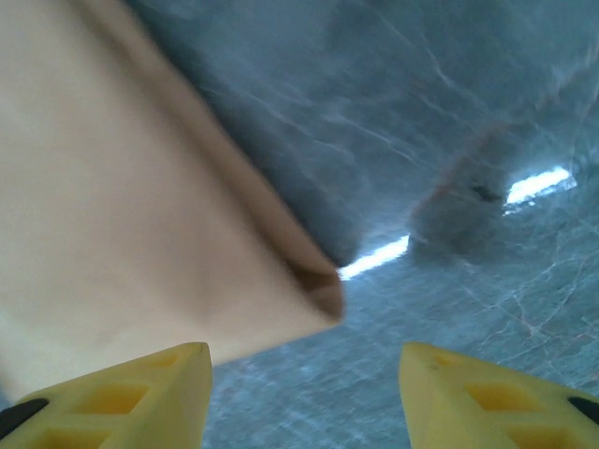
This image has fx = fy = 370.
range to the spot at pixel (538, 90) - 3.0 inches
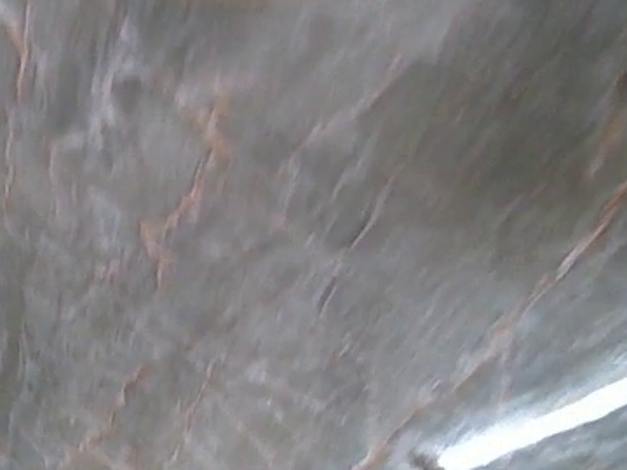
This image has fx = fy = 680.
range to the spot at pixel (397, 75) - 4.6 inches
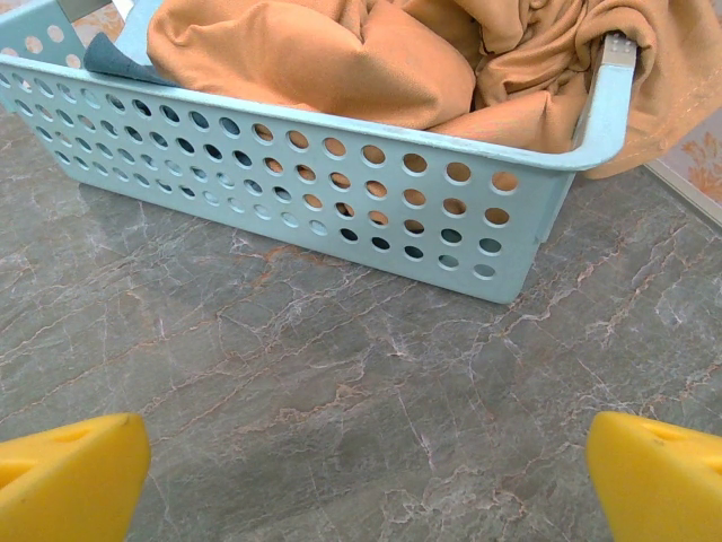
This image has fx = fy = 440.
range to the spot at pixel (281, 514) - 5.7 inches
